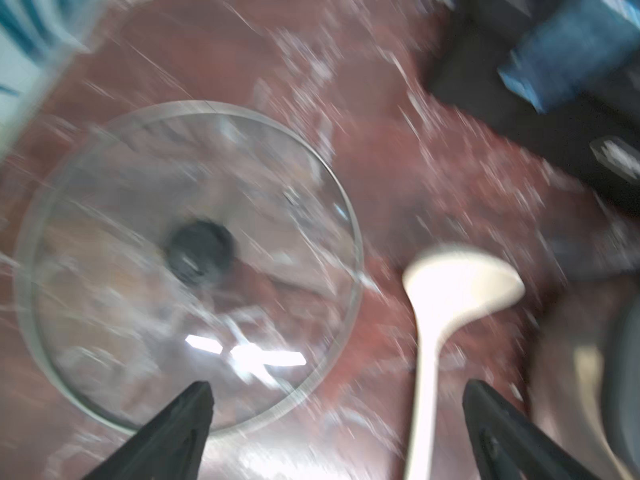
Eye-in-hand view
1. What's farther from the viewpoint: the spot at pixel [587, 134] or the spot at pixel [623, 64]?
spot at pixel [587, 134]
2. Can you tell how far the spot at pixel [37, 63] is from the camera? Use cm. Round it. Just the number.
28
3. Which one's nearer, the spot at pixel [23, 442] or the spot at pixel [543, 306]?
spot at pixel [23, 442]
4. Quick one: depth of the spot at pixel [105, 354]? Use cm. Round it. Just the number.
20
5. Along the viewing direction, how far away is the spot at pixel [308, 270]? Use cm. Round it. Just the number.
23
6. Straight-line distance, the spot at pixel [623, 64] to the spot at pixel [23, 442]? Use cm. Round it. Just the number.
47
